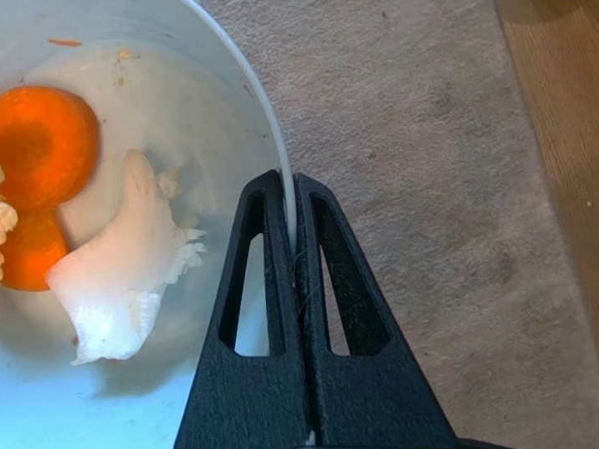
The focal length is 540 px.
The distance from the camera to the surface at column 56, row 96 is 14.3cm.
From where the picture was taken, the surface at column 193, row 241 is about 15.4cm away.
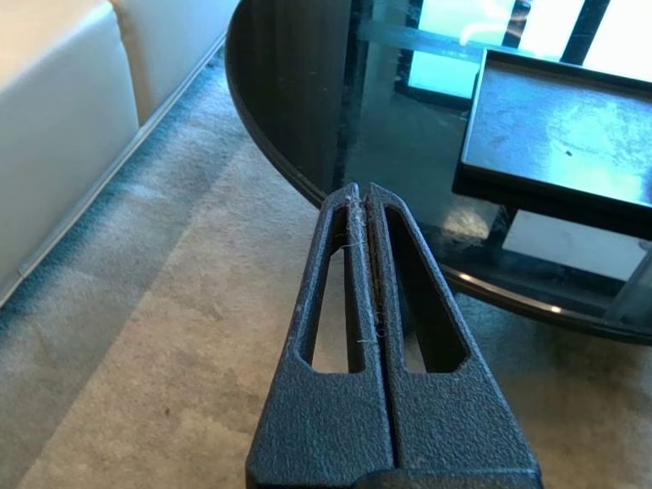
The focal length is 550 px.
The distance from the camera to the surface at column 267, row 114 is 63.0cm.
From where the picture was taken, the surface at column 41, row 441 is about 79.7cm away.
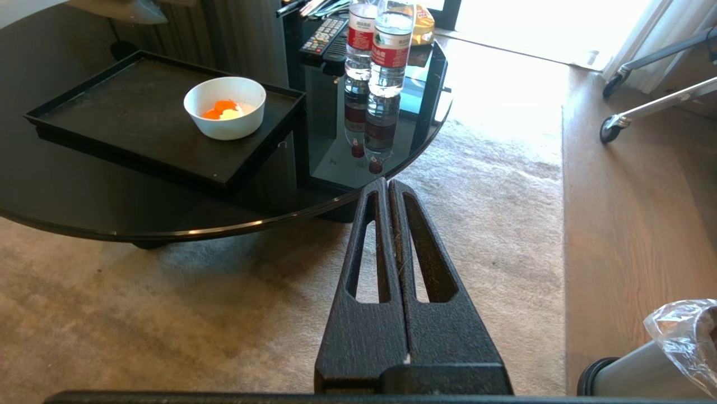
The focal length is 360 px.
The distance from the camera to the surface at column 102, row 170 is 50.3cm.
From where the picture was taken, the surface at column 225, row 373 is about 73.9cm away.
